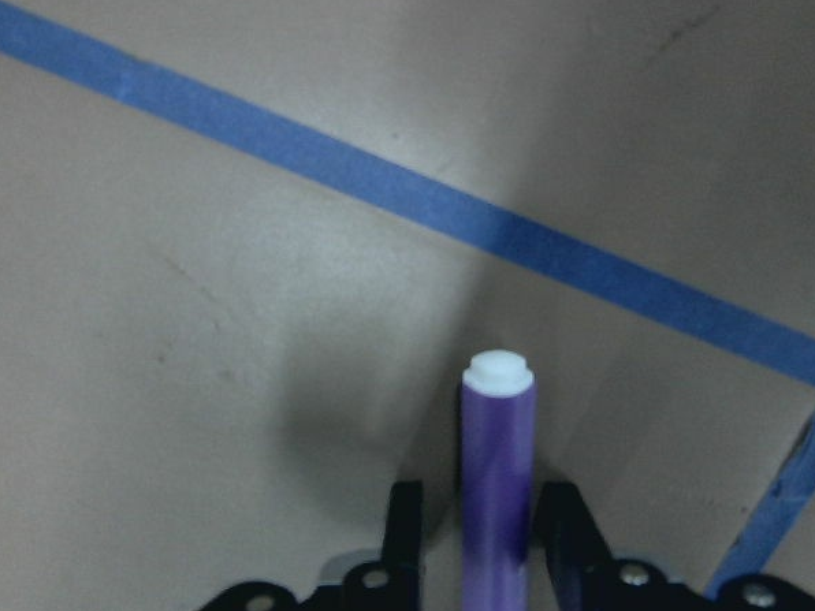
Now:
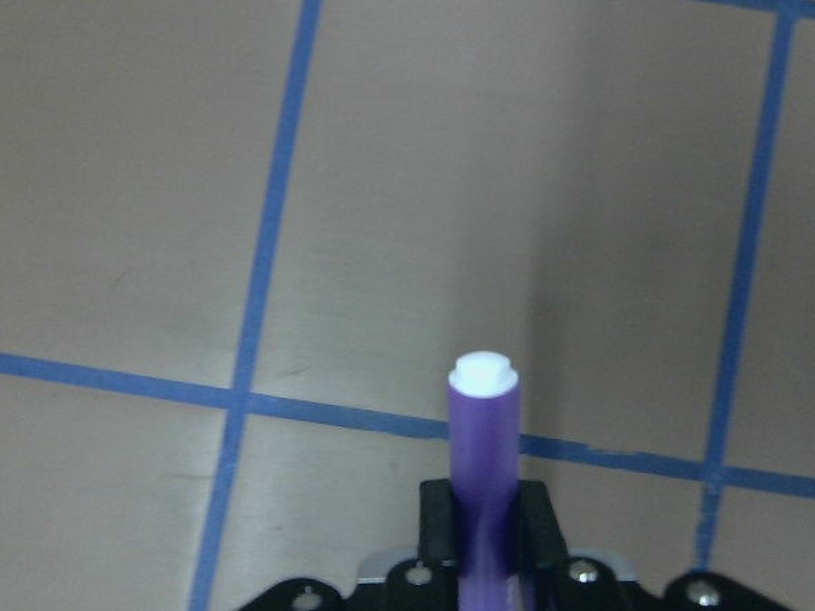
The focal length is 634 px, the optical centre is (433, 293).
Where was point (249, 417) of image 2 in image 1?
out of view
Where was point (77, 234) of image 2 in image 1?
out of view
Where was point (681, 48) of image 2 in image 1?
out of view
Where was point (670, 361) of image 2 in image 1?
out of view
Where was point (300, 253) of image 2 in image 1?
out of view
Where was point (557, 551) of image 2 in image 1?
on the gripper
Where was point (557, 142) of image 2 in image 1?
out of view
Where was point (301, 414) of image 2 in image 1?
out of view
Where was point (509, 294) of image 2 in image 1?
out of view
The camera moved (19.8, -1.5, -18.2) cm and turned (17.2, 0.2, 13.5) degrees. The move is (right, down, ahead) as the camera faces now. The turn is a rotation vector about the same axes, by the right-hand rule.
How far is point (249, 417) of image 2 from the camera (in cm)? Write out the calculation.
Same point in image 1: out of view, so can't triangulate
Depth ≈ 31.6 cm
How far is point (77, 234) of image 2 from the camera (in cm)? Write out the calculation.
Same point in image 1: out of view, so can't triangulate
Depth ≈ 32.0 cm
